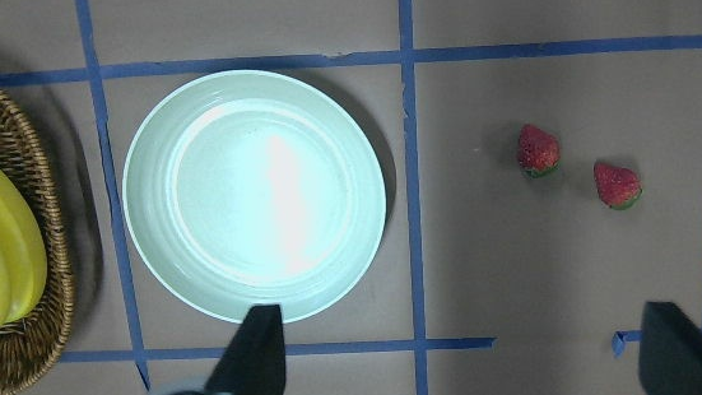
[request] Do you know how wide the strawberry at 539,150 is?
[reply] 3.1 cm.
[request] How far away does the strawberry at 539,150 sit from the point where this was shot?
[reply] 43.2 cm.
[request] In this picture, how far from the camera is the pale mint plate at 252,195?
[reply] 46.3 cm.
